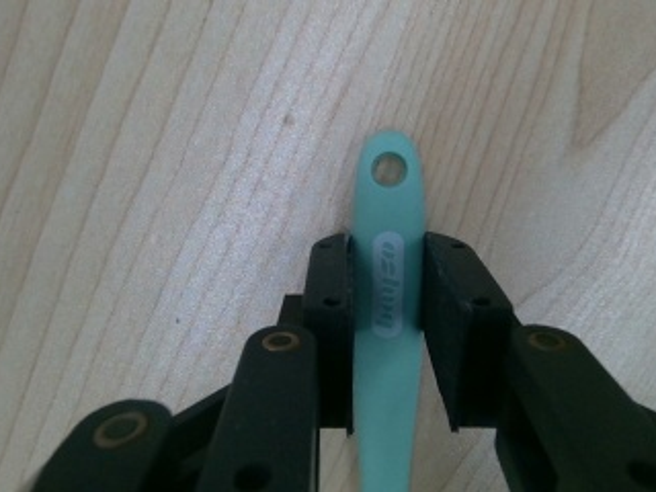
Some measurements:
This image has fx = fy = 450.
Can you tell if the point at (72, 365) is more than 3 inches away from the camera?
yes

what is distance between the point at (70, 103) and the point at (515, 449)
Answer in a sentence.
My estimate is 4.6 inches.

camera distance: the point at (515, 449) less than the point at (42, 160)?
yes

